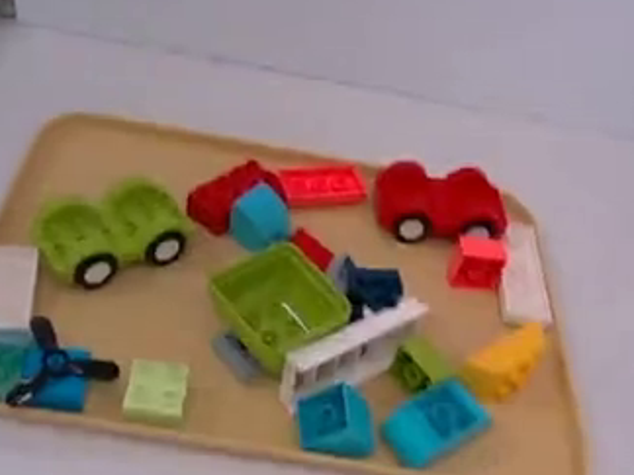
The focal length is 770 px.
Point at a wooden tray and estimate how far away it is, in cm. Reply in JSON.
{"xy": [151, 315], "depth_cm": 47.4}
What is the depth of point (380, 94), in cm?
69.9
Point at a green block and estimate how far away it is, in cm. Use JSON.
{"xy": [157, 384], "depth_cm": 41.8}
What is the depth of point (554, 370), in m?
0.50
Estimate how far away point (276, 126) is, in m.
0.64
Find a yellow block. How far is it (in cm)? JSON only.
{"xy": [496, 374], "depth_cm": 45.2}
